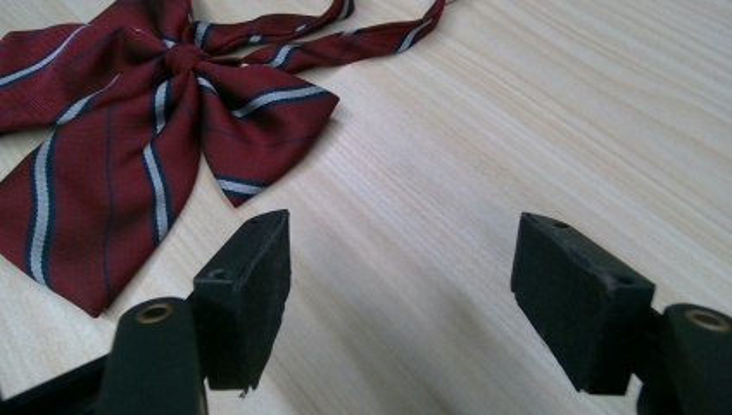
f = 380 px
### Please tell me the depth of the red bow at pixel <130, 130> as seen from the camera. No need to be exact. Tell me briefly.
Close to 149 millimeters.

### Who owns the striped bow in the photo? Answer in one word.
Unknown

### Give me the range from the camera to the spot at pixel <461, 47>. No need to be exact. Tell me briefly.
Estimated at 174 millimeters.

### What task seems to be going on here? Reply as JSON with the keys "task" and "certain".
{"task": "possibly moving an open gripper to pick up a bow from a table", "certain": false}

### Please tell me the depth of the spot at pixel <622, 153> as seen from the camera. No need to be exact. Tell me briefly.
Its depth is about 151 millimeters.

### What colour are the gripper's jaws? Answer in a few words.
Black

